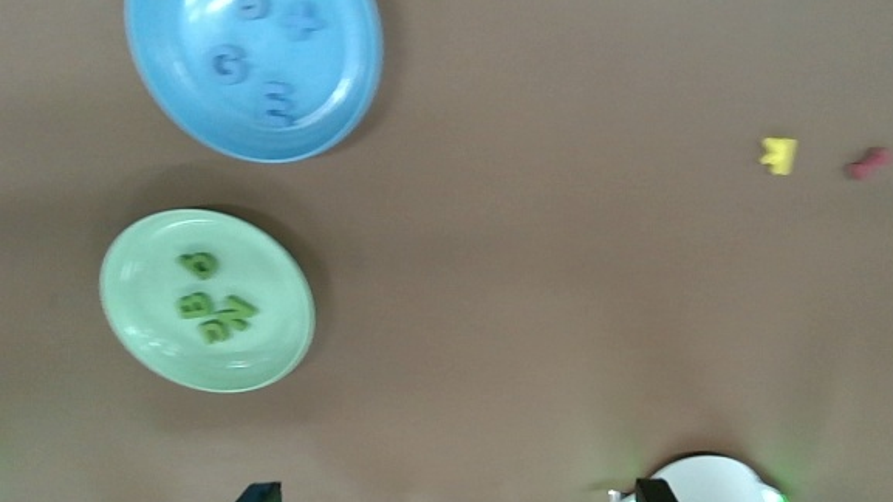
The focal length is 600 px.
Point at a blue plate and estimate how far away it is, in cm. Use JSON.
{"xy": [253, 14], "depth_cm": 48.5}
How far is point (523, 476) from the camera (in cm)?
70.0
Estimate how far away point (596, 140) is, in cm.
53.6
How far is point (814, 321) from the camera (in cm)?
61.6
